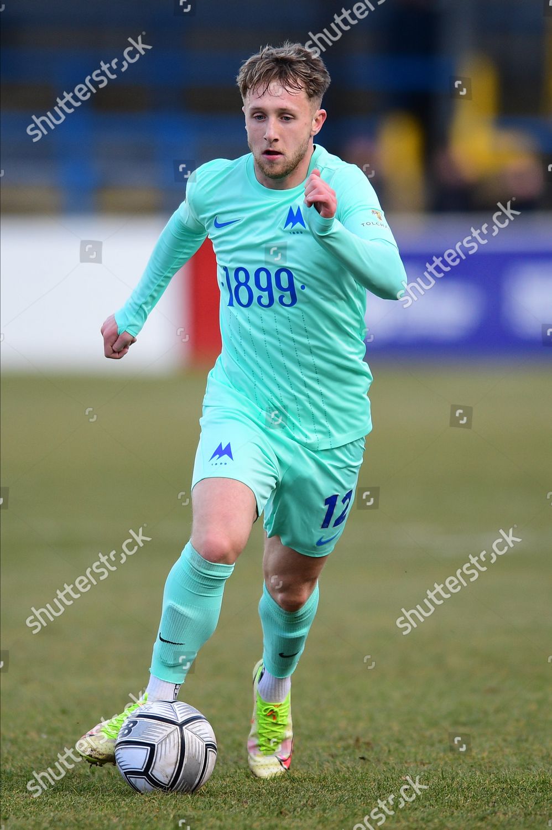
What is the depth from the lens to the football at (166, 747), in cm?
685.9
